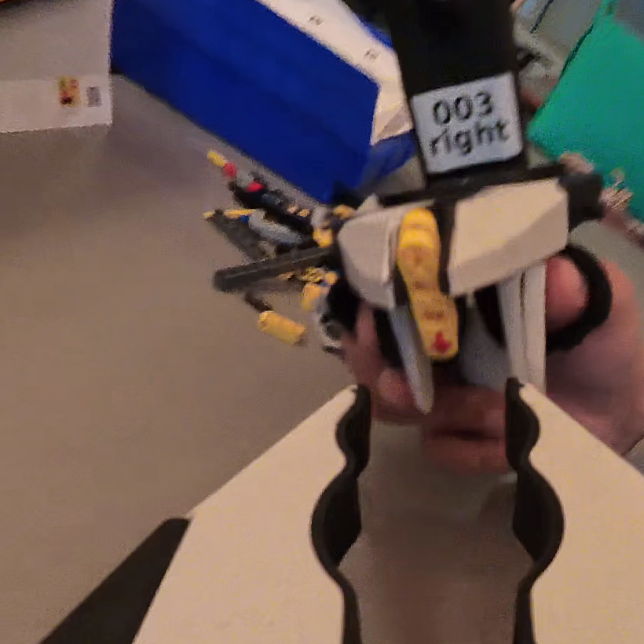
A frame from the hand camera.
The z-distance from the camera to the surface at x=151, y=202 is 42 cm.
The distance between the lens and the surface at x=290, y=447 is 11 cm.
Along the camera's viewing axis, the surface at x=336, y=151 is 52 cm out.
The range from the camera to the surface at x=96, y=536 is 21 cm.
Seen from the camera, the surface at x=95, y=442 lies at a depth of 25 cm.
